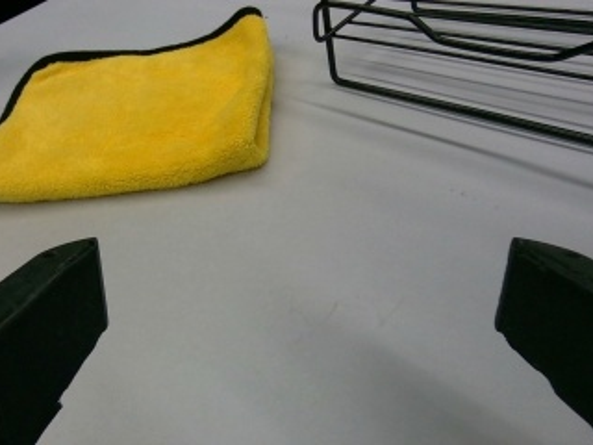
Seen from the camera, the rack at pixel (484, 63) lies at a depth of 26 cm.
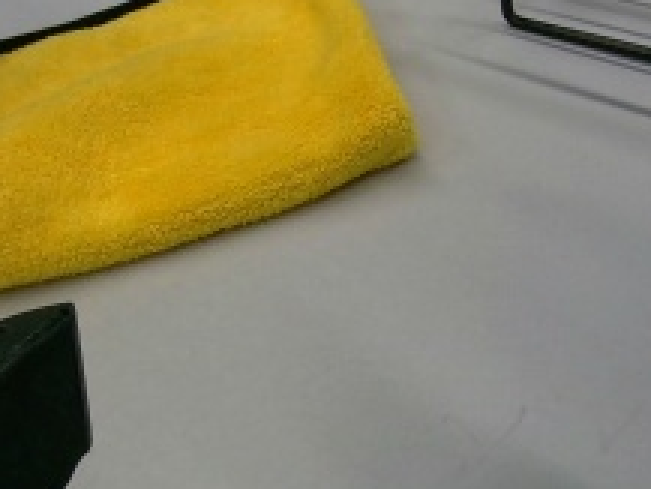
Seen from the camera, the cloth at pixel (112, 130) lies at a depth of 23 cm.
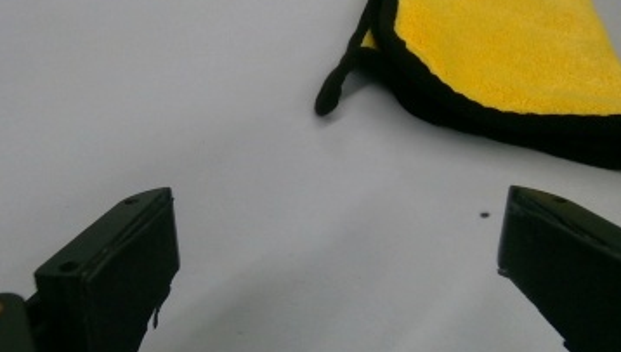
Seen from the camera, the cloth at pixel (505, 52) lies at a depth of 22 cm.
